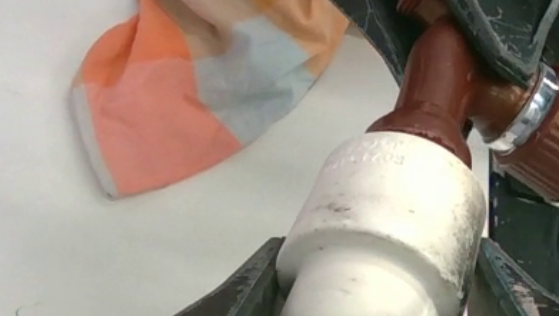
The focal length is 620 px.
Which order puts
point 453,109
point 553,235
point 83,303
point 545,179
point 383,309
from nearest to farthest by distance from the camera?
point 383,309 < point 453,109 < point 545,179 < point 83,303 < point 553,235

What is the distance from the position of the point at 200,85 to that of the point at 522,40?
0.376 m

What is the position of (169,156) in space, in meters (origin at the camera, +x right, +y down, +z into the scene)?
(-0.079, -0.001, 0.483)

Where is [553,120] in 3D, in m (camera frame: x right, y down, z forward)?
(0.077, -0.011, 0.164)

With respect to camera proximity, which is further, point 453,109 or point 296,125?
point 296,125

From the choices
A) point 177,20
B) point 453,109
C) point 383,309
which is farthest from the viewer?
point 177,20

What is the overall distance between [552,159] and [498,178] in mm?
371

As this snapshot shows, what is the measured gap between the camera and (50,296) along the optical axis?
419 mm

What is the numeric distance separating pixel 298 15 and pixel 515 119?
1.237 ft

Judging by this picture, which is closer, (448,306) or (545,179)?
(448,306)

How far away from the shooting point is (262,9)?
523 mm

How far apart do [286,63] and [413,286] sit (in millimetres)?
424

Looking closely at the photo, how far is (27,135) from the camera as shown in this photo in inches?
19.41

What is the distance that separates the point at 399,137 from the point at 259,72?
1.287 ft

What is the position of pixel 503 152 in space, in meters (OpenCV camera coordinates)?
(0.066, -0.002, 0.174)

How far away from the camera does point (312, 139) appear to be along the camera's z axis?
0.522 metres

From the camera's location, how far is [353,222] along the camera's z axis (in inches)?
4.17

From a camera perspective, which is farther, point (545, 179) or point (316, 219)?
point (545, 179)

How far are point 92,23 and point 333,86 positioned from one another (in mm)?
215

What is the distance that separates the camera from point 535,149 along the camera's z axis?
16.8cm

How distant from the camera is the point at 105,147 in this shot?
0.474 m

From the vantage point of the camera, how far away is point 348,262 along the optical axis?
0.104 meters

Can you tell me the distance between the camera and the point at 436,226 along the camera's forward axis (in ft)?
0.351
